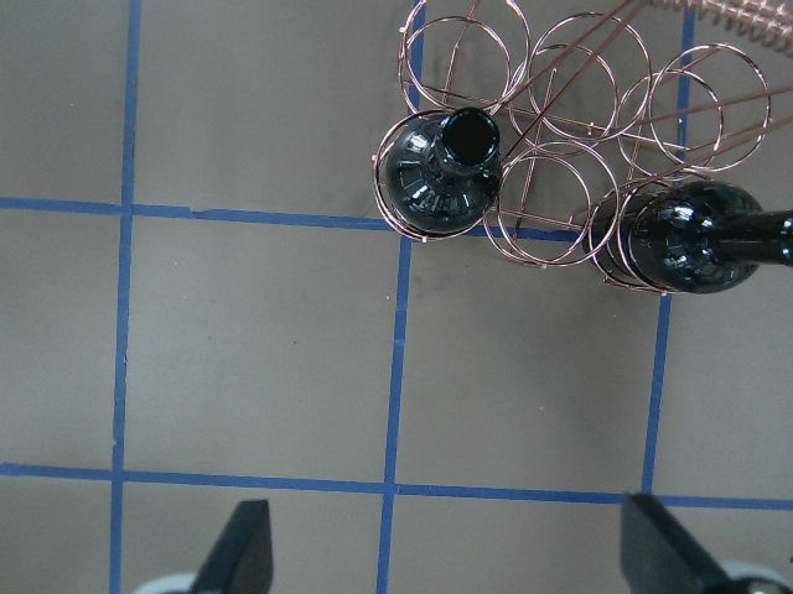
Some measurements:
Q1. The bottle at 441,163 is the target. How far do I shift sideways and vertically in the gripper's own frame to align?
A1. right by 0.7 cm, up by 11.1 cm

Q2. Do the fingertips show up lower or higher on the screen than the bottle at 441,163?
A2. lower

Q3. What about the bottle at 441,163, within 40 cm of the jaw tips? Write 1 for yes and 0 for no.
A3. 1

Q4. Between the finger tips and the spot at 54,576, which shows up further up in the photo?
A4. the finger tips

